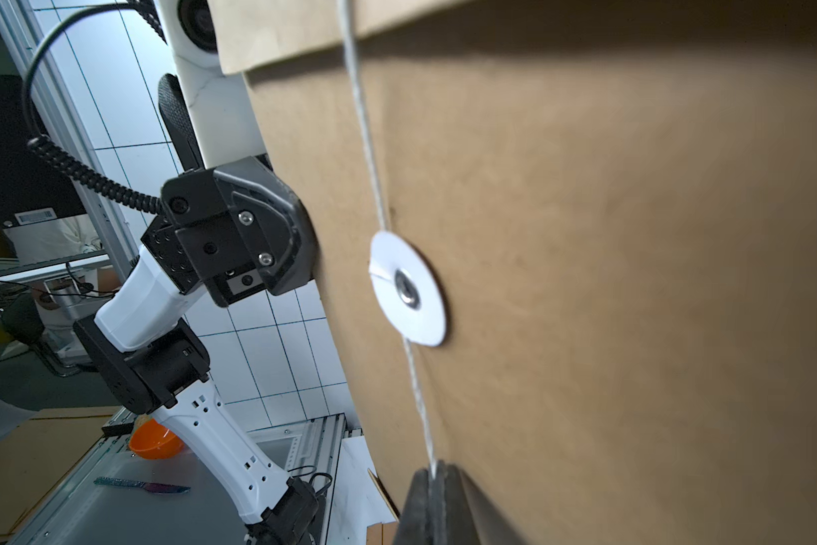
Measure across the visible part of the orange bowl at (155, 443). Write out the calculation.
Real size ≈ 10.1 cm
Edges: (135, 430), (172, 455)
Size in pixels = √((172 − 135)² + (455 − 430)²) = 45 px
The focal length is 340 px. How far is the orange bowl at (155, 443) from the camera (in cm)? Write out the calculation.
Depth = focal length × real size ÷ size in pixels = 340 × 10.1 ÷ 45 = 76.3 cm
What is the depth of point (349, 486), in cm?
66.6
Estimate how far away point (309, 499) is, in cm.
49.7
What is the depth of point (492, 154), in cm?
4.3
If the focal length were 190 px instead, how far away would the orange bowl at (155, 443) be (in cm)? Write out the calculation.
Depth = focal length × real size ÷ size in pixels = 190 × 10.1 ÷ 45 = 42.6 cm
